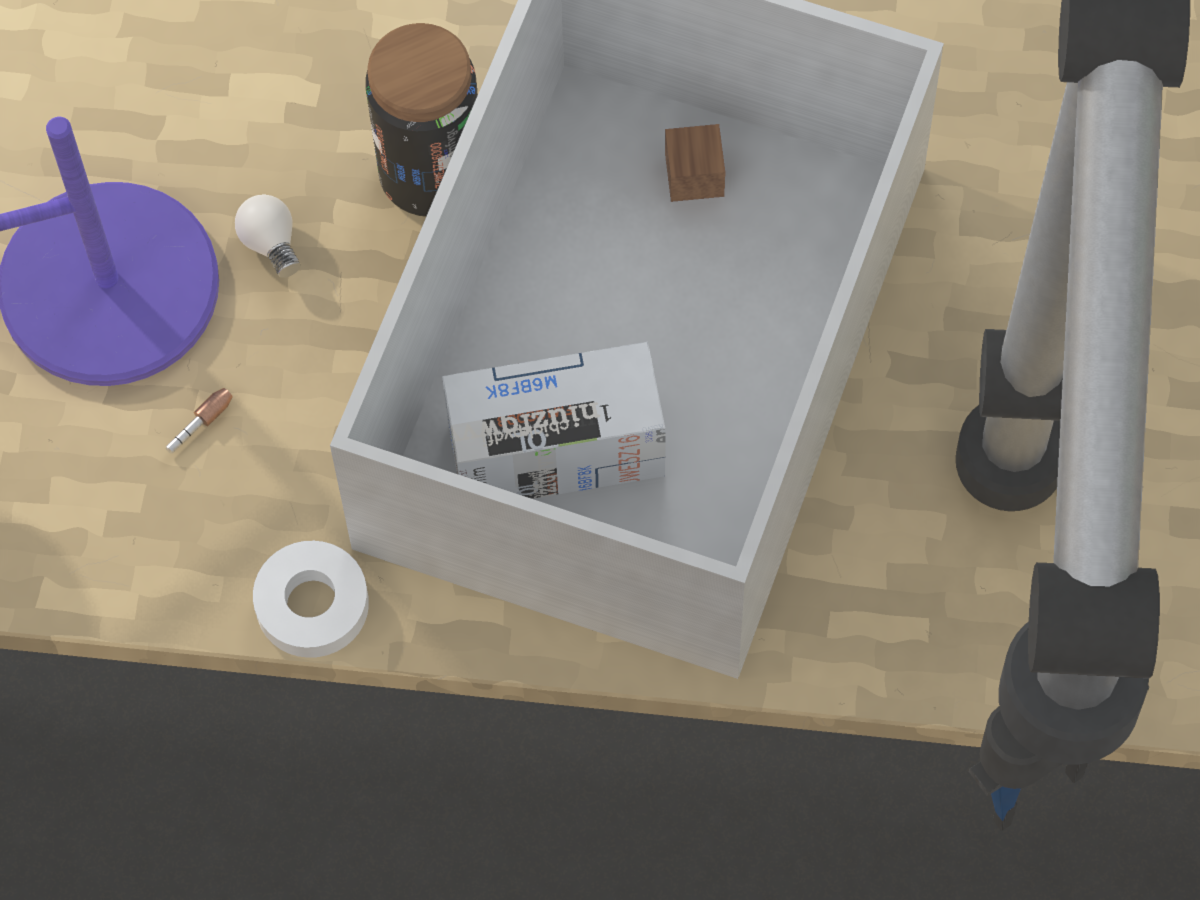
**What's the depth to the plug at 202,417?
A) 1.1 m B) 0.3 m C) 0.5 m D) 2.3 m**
D)

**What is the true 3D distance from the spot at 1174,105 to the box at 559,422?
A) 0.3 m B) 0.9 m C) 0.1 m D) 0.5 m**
D)

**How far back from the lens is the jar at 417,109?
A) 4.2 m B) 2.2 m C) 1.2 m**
B)

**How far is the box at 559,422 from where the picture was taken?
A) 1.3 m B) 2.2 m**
B)

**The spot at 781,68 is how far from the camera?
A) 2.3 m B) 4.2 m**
A)

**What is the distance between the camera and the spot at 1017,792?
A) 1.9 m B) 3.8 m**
A)

